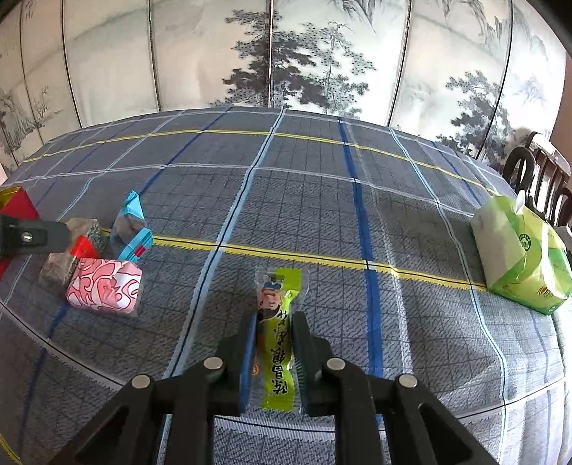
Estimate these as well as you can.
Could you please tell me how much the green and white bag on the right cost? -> I can't tell from the photo how much that bag cost.
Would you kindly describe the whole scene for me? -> A dark gripper reaches over a table covered with a dark plaid cloth, with a small yellow-green wrapped packet between its jaws. A few other small packaged items lie to the left, and a green and white bag sits on the right. Behind the table are pale panels with tree images and part of a dark wooden chair.
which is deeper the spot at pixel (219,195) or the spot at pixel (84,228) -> the spot at pixel (219,195)
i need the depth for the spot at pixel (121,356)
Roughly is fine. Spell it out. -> ninety-seven millimetres
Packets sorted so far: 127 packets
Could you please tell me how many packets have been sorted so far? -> So far, 127 packets have been sorted.
